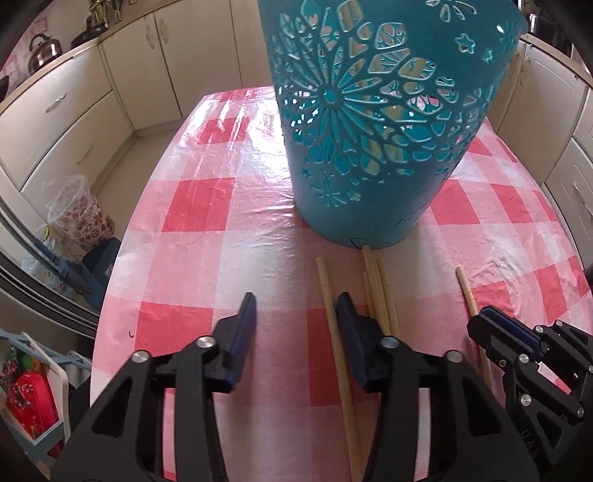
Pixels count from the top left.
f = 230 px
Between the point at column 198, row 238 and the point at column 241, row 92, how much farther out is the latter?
Around 5.5 inches

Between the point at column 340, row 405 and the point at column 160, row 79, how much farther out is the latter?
Around 27.4 inches

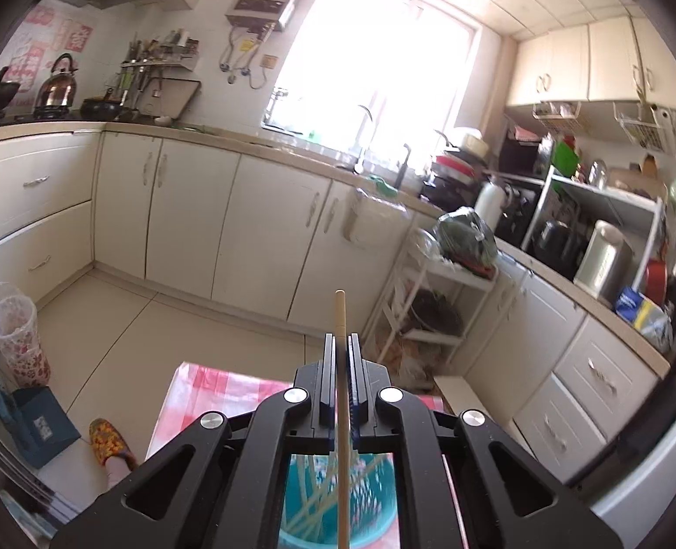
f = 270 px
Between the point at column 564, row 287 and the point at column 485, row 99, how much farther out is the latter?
Around 26.9 inches

